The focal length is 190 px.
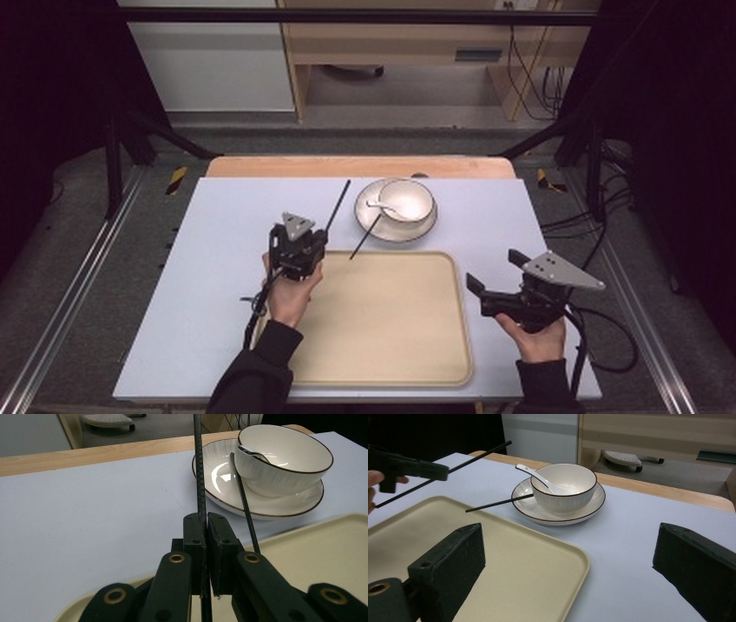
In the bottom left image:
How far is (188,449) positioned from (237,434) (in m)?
0.149

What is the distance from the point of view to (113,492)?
0.261 meters

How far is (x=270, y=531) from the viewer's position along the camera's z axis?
231mm

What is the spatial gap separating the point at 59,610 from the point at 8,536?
11.3 centimetres

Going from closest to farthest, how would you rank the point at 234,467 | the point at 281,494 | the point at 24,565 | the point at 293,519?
the point at 24,565 → the point at 281,494 → the point at 293,519 → the point at 234,467

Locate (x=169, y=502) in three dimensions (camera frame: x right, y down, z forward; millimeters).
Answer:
(-18, -20, 254)

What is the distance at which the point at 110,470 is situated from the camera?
297 millimetres

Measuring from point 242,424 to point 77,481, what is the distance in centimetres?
162.8

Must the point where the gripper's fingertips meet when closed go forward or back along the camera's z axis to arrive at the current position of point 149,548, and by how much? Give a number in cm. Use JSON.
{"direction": "forward", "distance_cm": 9.2}

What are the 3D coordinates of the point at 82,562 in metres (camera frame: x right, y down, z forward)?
(-0.102, 0.046, 0.189)

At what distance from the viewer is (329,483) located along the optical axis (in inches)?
12.01

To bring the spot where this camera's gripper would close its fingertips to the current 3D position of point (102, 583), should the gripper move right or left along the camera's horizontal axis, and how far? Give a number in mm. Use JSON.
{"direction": "left", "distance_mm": 87}

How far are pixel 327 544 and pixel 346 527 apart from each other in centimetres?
4.9

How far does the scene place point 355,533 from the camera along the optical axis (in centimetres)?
23.3

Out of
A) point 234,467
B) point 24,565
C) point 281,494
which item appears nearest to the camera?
point 24,565

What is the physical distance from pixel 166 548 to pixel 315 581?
0.156 meters

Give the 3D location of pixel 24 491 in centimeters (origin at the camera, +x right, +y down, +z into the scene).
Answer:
(-21.5, -3.5, 25.2)

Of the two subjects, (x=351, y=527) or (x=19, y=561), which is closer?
(x=19, y=561)

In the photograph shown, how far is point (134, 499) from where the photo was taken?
255 mm

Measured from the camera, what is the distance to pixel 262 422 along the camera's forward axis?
1223mm

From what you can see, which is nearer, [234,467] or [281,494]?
[281,494]

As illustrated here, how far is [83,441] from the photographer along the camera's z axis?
150.8cm

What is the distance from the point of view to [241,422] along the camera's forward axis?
1.564 m

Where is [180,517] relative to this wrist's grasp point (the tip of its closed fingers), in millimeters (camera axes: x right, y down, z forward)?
(-14, -7, 125)

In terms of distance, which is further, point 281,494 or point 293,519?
point 293,519

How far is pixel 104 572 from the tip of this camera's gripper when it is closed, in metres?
0.123

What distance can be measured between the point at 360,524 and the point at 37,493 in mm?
428
